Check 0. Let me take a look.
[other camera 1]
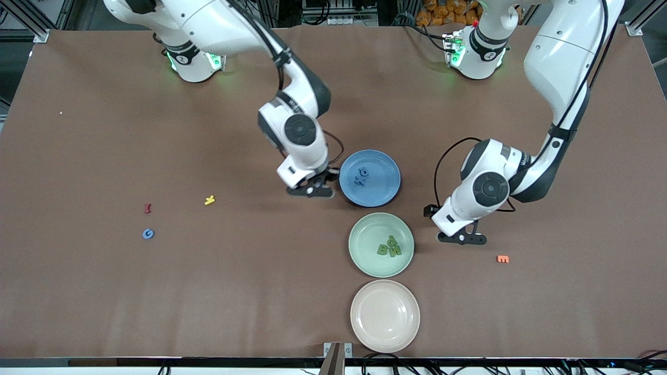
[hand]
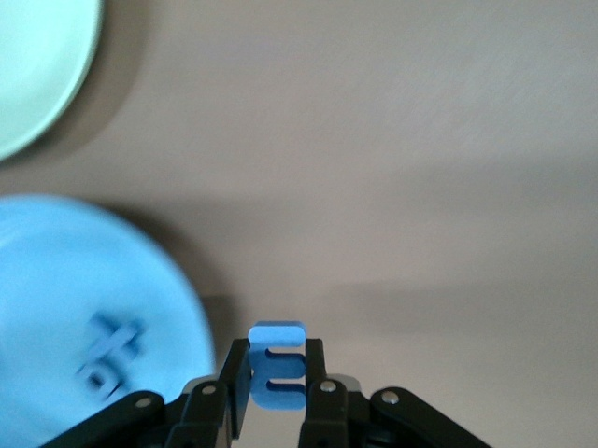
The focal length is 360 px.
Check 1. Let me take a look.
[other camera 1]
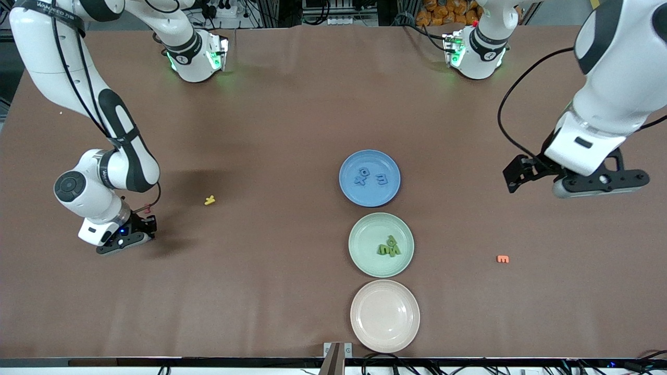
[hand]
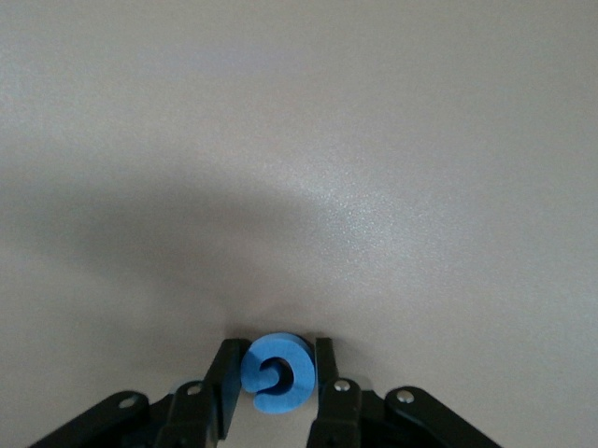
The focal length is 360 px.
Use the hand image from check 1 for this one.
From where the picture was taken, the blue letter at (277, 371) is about 14.8 cm away.
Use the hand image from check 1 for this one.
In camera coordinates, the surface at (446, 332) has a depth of 16.3 cm.
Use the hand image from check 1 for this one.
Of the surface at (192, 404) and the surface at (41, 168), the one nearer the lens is the surface at (192, 404).
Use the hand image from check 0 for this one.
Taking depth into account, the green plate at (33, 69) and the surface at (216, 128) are 11.4 cm apart.
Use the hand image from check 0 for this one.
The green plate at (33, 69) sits 21.3 cm from the camera.
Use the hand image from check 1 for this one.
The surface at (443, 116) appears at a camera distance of 16.1 cm.
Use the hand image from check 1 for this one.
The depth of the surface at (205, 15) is 15.0 cm.
